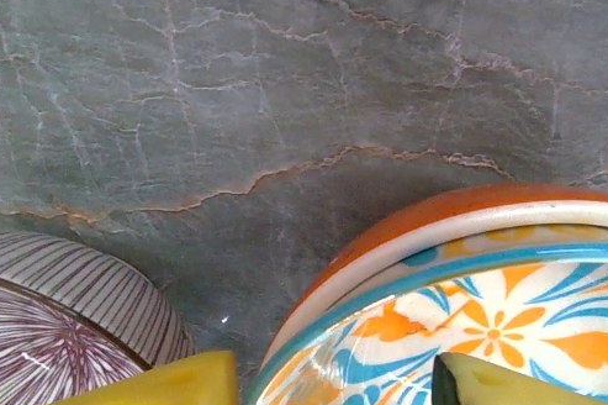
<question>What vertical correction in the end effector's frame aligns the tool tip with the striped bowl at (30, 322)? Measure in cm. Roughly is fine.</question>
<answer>3 cm down</answer>
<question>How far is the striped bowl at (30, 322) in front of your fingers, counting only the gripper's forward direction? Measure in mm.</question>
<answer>roughly 51 mm</answer>
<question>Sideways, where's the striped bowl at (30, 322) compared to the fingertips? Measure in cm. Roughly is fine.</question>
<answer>10 cm left</answer>
